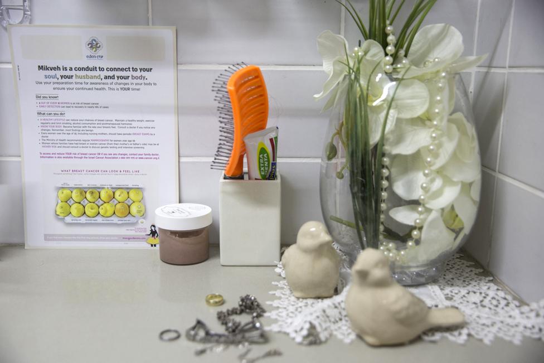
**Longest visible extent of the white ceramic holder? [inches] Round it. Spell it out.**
Four inches.

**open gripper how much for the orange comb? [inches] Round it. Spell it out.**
Two inches.

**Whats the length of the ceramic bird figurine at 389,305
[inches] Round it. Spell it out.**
Five inches.

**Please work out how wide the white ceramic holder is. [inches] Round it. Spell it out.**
Three inches.

